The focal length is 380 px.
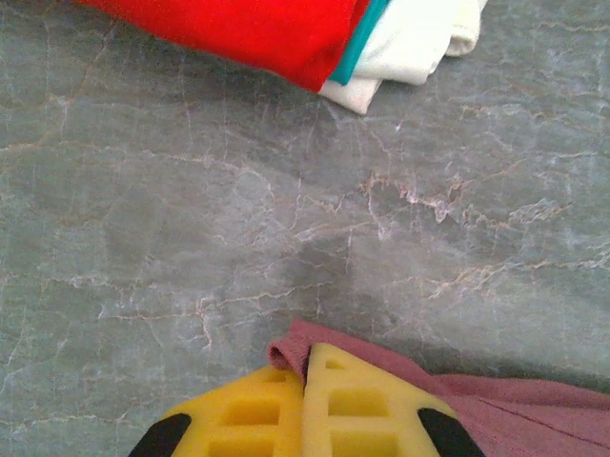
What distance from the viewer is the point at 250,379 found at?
3.04 inches

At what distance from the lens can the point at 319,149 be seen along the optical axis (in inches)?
6.38

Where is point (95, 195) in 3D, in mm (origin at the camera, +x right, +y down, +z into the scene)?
(-91, -15, 165)

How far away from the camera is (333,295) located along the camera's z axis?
0.513 ft

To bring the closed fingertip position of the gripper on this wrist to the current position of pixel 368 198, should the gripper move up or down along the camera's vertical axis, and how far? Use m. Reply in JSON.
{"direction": "up", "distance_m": 0.048}

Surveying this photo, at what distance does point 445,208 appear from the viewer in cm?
15.7

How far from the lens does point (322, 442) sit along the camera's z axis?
56 mm

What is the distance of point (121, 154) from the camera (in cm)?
16.6

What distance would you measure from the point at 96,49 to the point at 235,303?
5.23 inches

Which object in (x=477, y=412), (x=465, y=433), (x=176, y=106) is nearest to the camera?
(x=465, y=433)

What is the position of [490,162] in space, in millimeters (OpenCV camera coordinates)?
(81, -29, 158)

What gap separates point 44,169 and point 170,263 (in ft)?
0.238

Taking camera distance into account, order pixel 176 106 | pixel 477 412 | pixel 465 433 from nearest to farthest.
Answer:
pixel 465 433 < pixel 477 412 < pixel 176 106

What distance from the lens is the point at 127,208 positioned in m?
0.164

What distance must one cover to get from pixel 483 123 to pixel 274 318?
0.400 feet

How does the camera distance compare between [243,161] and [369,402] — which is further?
[243,161]

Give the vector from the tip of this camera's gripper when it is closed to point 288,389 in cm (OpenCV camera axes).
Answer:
(-0.4, -0.4, -2.1)

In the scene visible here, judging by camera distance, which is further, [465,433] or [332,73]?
[332,73]

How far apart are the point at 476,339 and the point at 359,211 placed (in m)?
0.070

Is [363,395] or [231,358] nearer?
[363,395]

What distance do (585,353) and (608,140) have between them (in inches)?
3.52

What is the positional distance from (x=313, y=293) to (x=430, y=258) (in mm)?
51

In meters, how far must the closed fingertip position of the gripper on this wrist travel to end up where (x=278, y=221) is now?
0.077

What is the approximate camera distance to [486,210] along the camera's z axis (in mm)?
157

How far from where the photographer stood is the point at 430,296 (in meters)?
0.154

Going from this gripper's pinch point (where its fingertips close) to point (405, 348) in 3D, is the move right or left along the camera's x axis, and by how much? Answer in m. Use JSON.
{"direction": "right", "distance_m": 0.042}

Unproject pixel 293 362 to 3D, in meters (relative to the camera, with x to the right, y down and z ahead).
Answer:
(-0.002, 0.030, 0.083)
